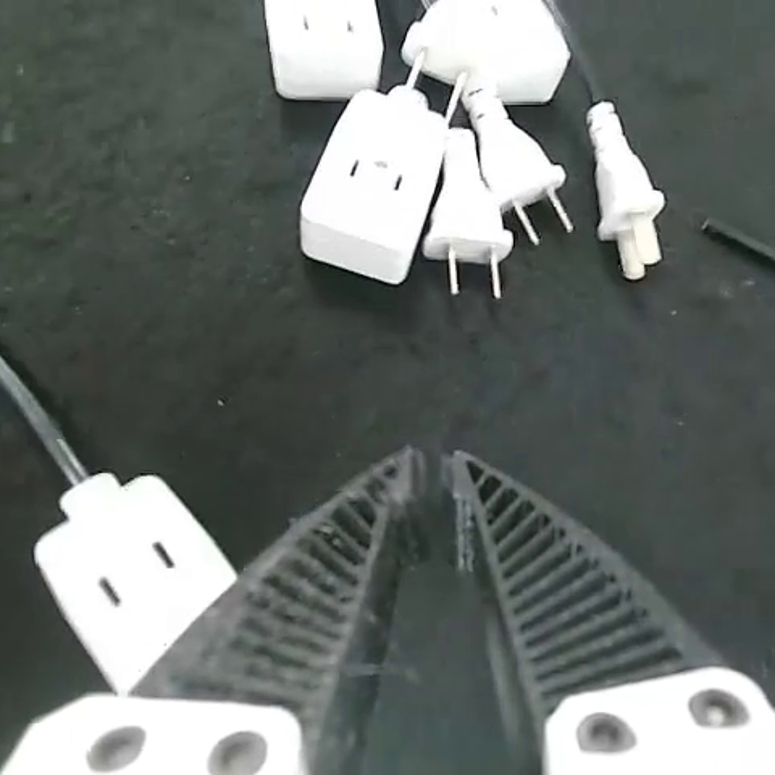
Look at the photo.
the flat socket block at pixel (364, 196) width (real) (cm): 3.1
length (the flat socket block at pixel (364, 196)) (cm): 5.6
